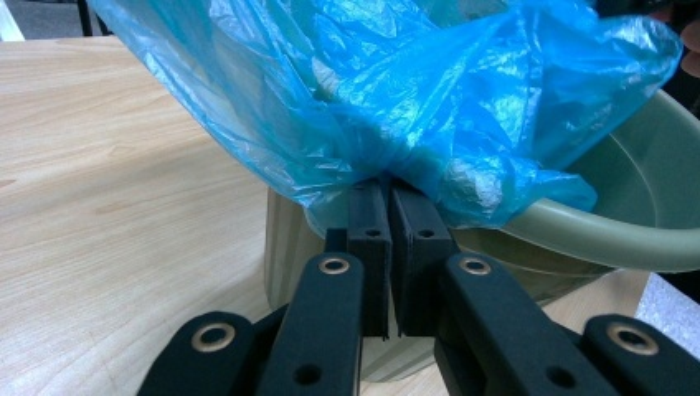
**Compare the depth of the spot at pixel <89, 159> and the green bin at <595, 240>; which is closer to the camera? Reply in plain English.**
That's the green bin at <595, 240>.

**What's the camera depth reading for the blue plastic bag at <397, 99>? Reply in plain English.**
The depth is 0.103 meters.

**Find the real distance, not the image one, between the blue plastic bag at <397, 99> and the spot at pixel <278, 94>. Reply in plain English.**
About 0.034 meters, straight-line.

